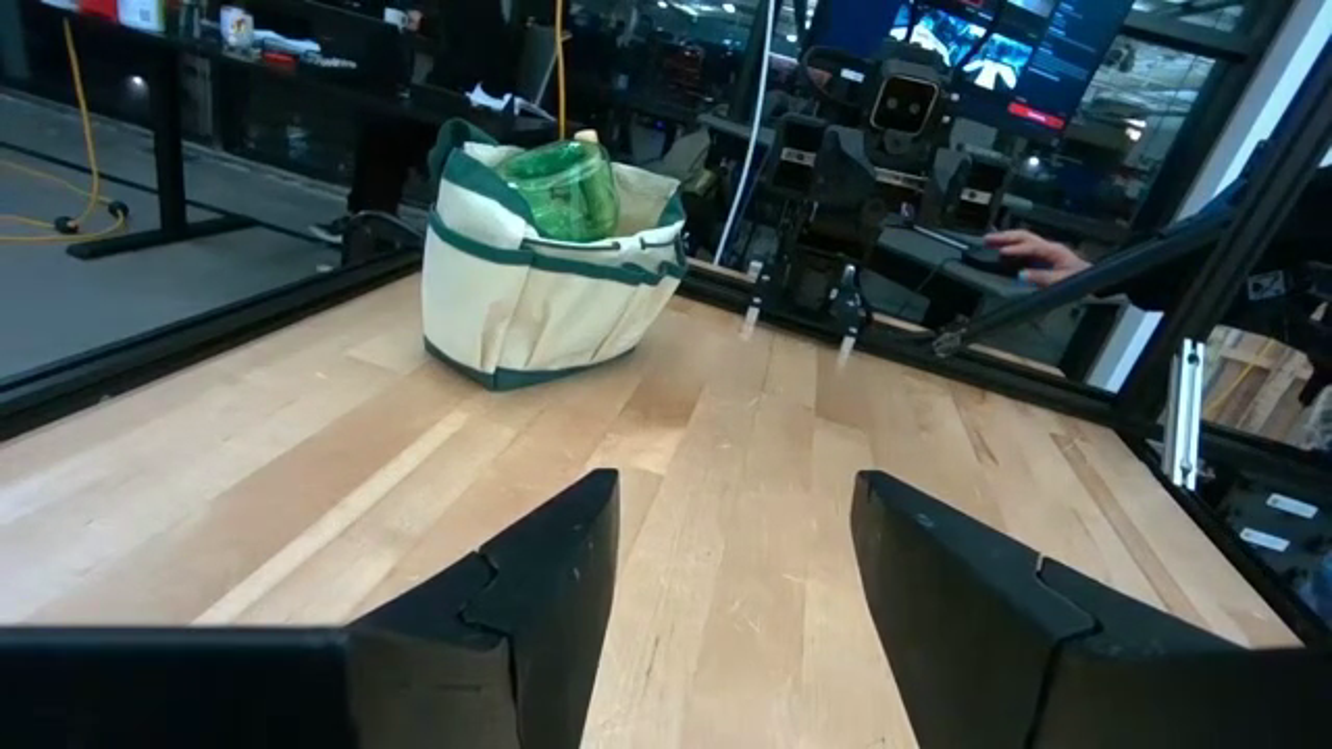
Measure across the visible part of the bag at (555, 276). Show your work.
True size ~ 17.7 cm
Opposite edges: (427, 242), (664, 305)
Apparent size = sqrt((664 - 427)**2 + (305 - 242)**2) = 245 px
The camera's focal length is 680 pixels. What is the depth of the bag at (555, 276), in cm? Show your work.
Distance from the camera = focal length * true size / apparent size = 680 * 17.7 / 245 = 49.1 cm
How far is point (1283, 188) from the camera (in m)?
0.603
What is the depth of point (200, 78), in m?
3.304
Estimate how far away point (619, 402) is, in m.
0.499
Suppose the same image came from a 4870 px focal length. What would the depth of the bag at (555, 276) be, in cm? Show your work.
Distance from the camera = focal length * true size / apparent size = 4870 * 17.7 / 245 = 351.8 cm
